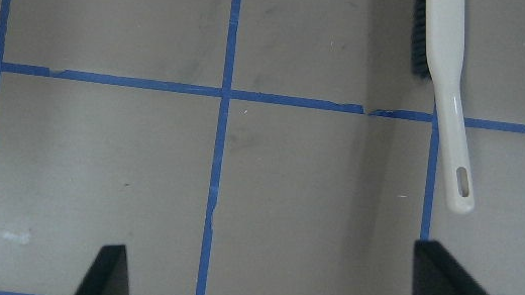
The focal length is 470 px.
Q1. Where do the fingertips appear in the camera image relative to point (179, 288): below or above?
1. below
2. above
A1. 2. above

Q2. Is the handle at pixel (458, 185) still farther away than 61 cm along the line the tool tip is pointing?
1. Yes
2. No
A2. 2. No

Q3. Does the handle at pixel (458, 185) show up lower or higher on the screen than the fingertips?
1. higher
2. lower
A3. 1. higher

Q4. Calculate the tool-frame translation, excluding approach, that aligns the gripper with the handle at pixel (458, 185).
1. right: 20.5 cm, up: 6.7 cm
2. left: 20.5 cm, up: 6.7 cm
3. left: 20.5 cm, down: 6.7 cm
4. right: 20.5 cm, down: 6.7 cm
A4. 4. right: 20.5 cm, down: 6.7 cm

